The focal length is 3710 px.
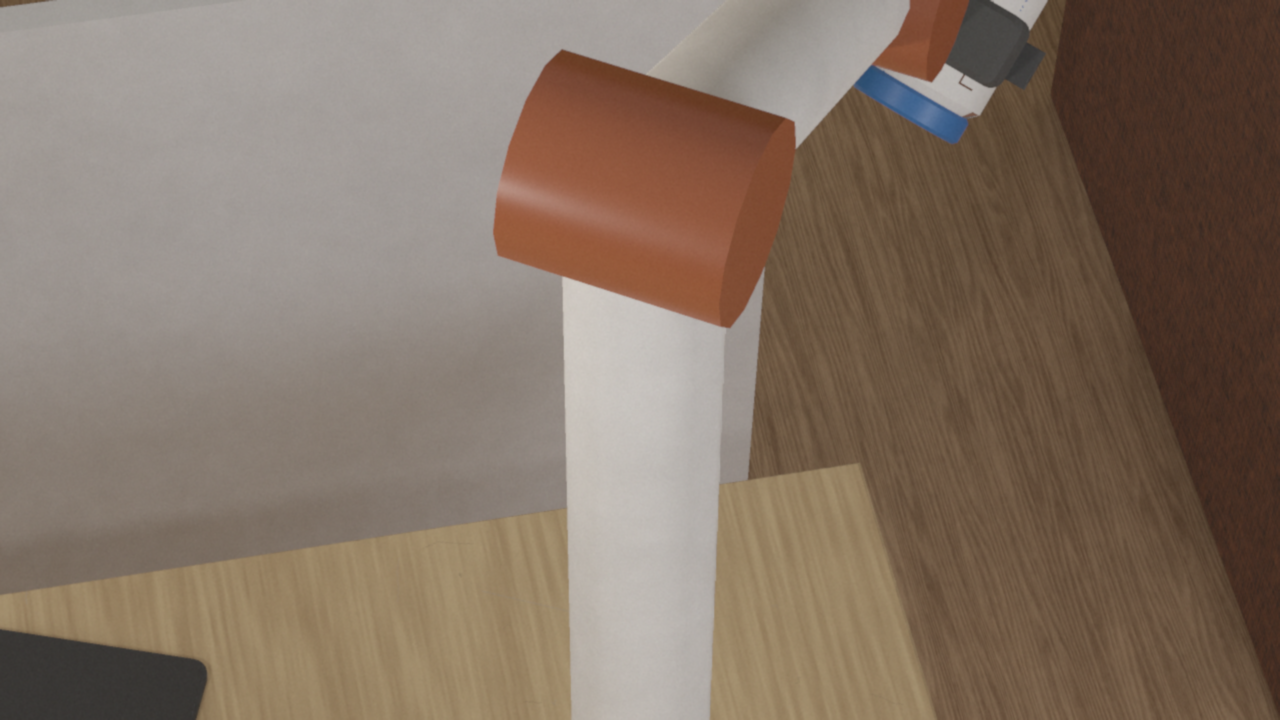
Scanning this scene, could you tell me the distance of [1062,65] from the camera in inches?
128.80

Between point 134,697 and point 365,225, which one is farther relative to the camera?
point 365,225

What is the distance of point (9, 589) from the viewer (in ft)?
8.507

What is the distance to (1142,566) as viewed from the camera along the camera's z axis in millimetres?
3015

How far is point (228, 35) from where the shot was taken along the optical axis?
220.4 cm

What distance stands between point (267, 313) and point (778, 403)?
784 millimetres

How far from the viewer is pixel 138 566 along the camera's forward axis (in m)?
2.603

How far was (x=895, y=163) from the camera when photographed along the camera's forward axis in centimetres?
327.7

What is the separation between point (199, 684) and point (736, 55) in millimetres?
782

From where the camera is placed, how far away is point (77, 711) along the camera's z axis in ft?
6.827

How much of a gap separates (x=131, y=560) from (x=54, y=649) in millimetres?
491

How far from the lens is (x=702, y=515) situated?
1516mm

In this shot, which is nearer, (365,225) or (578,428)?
(578,428)

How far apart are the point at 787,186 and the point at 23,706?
2.751ft

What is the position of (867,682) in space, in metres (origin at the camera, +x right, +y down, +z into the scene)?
(0.130, 0.184, 2.115)

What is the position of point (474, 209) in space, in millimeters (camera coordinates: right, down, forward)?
(-106, -96, 2375)

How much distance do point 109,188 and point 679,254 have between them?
102.0cm

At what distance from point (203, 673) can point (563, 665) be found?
8.03 inches

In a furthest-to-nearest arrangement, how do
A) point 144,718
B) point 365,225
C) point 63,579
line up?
point 63,579
point 365,225
point 144,718

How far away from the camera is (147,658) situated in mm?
2104

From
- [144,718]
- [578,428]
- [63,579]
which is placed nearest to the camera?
[578,428]

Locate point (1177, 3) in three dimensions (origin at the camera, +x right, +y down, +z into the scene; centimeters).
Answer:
(42.2, -28.0, 291.4)
